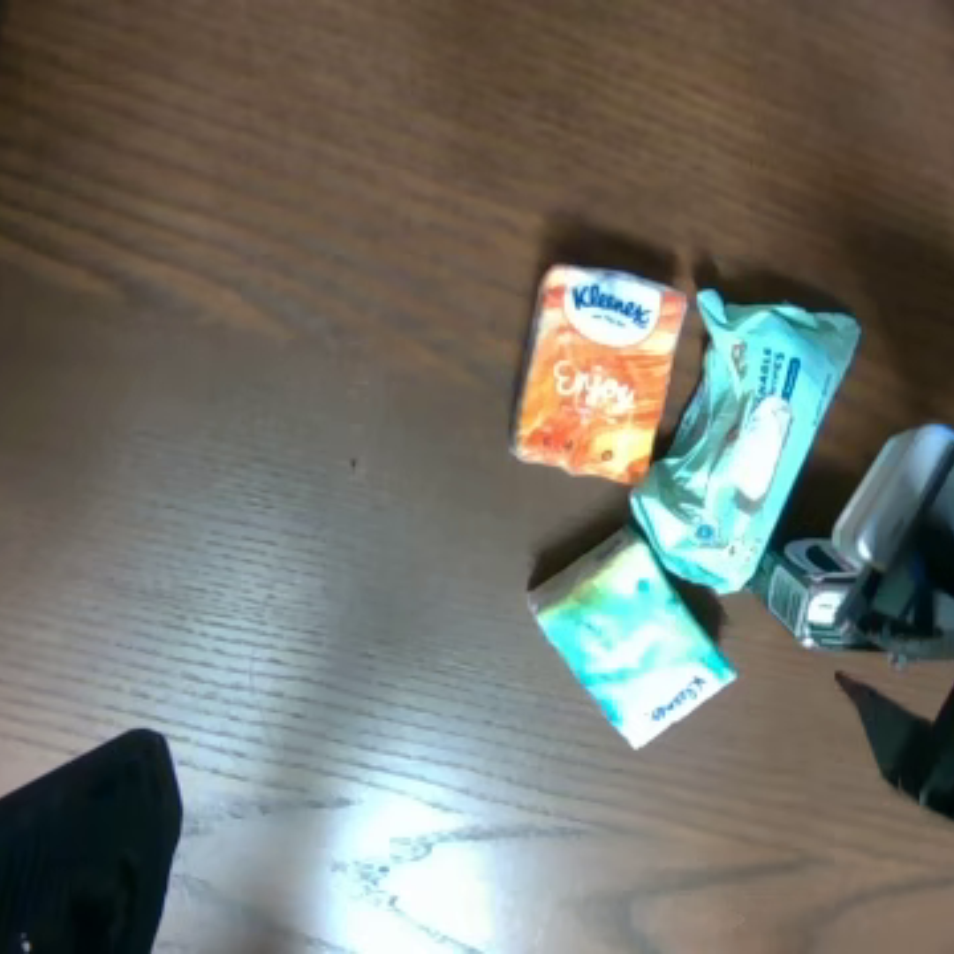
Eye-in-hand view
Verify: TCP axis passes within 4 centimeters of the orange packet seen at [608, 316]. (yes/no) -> yes
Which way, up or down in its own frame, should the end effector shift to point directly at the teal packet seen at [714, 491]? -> It's down.
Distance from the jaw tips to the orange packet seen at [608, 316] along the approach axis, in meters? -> Close to 0.236 meters.
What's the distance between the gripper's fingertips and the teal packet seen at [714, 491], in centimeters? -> Something like 24.0 centimeters.
